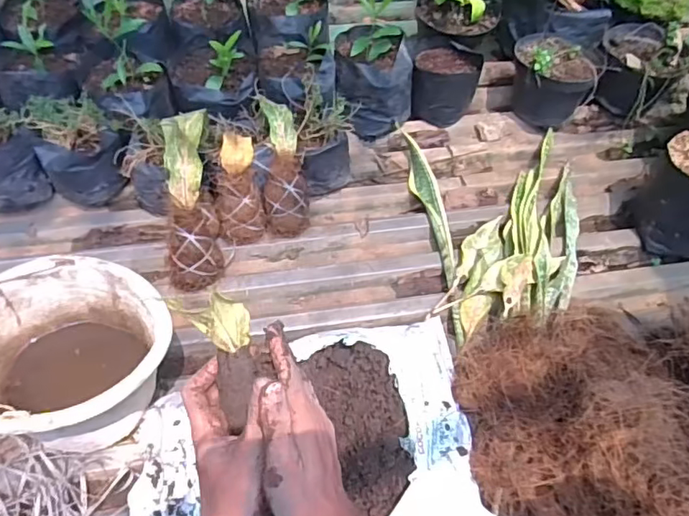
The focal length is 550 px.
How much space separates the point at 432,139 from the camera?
1.091m

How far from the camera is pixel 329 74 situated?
996 millimetres

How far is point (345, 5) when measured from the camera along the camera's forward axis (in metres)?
1.319

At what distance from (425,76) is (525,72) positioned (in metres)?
0.188

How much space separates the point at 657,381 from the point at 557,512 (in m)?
0.205

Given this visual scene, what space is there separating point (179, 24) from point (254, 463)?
0.861 meters

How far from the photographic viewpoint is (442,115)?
3.648ft

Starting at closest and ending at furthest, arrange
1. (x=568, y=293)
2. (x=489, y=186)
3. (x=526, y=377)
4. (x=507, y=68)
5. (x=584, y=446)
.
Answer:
(x=584, y=446)
(x=526, y=377)
(x=568, y=293)
(x=489, y=186)
(x=507, y=68)

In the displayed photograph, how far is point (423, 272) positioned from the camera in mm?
911

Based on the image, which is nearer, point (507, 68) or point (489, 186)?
point (489, 186)

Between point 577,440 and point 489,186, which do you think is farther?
point 489,186

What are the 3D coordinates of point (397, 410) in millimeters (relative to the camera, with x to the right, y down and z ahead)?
(68, 196, 702)

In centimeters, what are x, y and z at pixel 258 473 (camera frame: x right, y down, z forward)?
(-6.5, 16.3, 41.5)

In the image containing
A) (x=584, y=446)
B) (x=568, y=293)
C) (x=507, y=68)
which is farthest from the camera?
(x=507, y=68)

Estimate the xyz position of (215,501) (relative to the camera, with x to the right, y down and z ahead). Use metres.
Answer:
(-0.097, 0.183, 0.413)

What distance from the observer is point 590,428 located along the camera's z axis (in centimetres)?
61.9

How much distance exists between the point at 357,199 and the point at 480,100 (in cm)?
38.5

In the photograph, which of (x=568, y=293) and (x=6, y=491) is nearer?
(x=6, y=491)

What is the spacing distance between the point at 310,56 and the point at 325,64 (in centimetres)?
3.5

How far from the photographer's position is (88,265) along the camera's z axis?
0.690 m

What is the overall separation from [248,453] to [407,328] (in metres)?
0.418

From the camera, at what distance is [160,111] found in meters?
0.953

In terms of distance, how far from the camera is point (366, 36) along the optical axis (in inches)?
39.45
